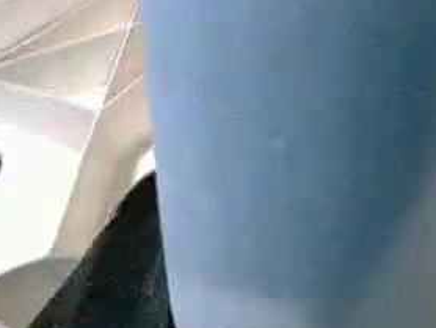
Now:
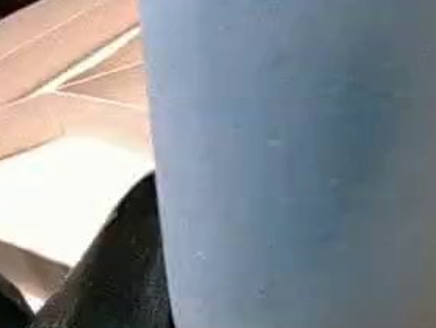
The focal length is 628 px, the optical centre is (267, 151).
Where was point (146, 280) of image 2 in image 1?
on the gripper
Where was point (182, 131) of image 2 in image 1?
moved
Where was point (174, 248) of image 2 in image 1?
on the gripper
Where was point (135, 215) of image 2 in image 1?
on the gripper
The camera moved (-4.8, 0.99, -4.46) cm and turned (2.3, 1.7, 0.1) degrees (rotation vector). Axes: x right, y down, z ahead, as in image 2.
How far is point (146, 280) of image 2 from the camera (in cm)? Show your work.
In image 1: it moves with the camera, so can't triangulate
Depth ~ 6.9 cm
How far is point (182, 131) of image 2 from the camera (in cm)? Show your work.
In image 1: it moved, so can't triangulate
Depth ~ 5.5 cm
